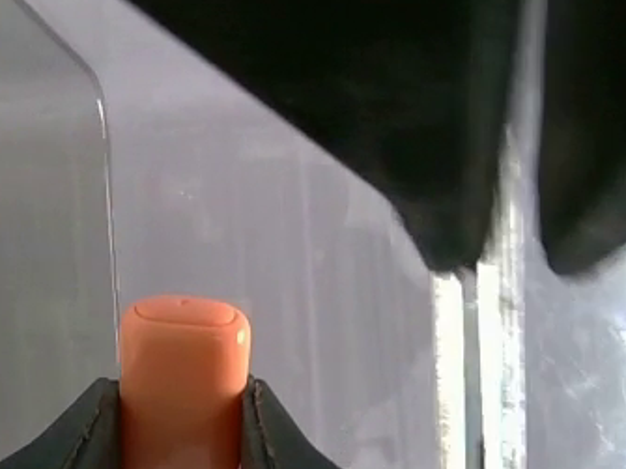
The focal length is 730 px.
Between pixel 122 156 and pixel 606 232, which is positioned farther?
pixel 122 156

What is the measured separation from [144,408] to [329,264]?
245 millimetres

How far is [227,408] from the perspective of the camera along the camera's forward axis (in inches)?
5.06

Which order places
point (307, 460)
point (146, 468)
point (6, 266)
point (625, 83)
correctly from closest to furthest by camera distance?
point (625, 83), point (307, 460), point (146, 468), point (6, 266)

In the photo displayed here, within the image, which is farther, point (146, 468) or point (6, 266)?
point (6, 266)

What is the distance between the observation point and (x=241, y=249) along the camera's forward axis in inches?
14.44

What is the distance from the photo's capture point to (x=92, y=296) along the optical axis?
363 millimetres

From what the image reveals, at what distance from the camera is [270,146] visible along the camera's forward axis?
36.8 centimetres

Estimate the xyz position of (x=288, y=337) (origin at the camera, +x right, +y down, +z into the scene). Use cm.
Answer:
(-1.3, 5.2, 36.6)

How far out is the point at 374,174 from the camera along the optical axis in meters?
0.06

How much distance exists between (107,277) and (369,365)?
0.14 m

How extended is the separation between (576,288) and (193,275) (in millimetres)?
178

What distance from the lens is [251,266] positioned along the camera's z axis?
36.7 cm

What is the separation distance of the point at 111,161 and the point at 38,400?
12.5 centimetres

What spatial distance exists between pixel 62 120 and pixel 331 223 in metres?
0.14

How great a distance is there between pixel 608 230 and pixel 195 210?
303 mm

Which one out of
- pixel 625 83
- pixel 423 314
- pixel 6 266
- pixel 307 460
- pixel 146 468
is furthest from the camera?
pixel 423 314

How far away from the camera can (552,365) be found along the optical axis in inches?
13.32

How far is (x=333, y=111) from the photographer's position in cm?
5.4

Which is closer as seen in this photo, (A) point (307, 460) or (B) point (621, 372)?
(A) point (307, 460)

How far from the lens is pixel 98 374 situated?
0.37m

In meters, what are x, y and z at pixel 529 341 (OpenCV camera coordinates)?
(0.095, 0.048, 0.337)

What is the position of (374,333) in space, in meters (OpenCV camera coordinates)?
(0.030, 0.049, 0.366)
